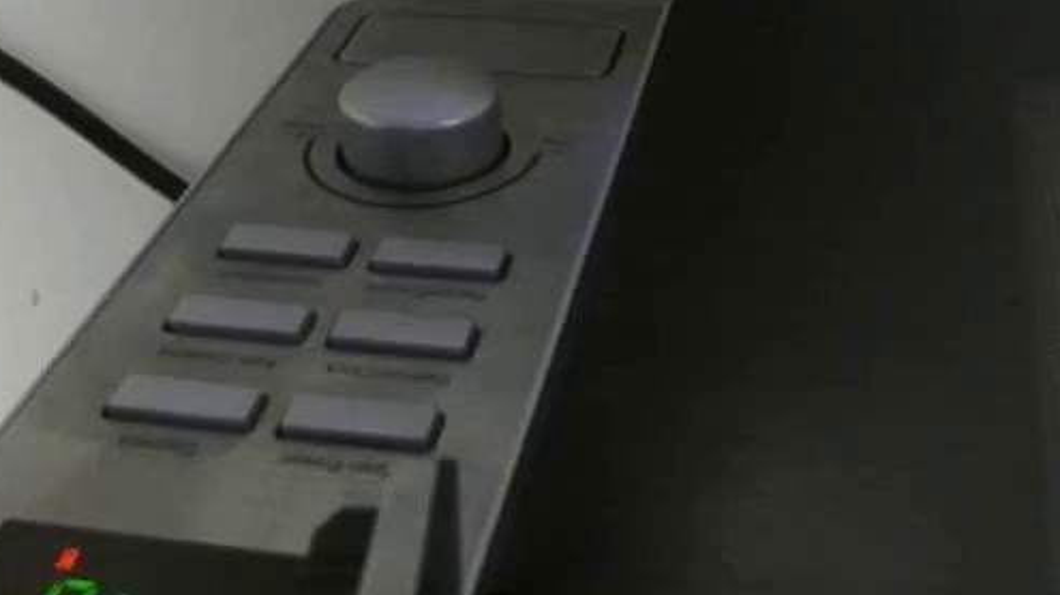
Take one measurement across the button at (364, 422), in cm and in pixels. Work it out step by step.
True size ≈ 2.3 cm
Endpoints: (285, 413), (440, 431)
Size in the image = √((440 − 285)² + (431 − 413)²) = 156 px
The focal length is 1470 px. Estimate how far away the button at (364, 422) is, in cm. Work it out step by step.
Distance = focal length × true size / size in the image = 1470 × 2.3 / 156 = 21.7 cm
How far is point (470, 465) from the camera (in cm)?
20.5
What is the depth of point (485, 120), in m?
0.270
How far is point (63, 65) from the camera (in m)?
0.390
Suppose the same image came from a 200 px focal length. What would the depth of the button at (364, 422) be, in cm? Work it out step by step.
Distance = focal length × true size / size in the image = 200 × 2.3 / 156 = 2.9 cm
